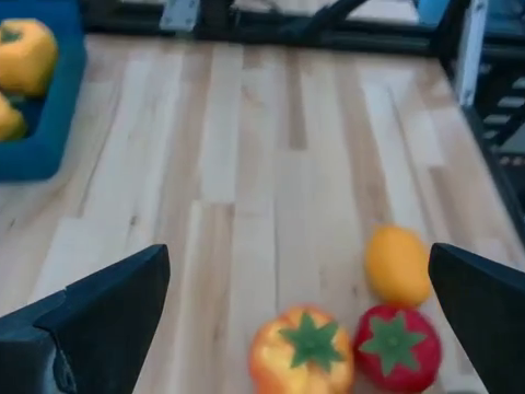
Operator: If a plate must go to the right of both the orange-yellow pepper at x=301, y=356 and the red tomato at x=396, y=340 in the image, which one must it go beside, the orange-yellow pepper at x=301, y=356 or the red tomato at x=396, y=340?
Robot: the red tomato
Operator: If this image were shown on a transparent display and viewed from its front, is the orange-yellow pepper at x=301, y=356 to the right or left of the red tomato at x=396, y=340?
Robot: left
